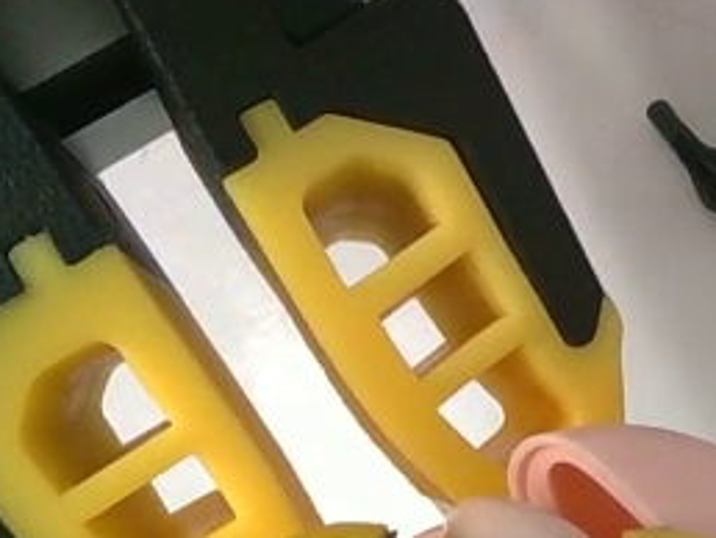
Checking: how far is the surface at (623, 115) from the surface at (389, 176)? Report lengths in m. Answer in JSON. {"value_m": 0.157}
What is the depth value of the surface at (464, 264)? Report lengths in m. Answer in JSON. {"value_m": 0.102}
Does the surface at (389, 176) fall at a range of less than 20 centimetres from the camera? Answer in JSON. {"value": true}
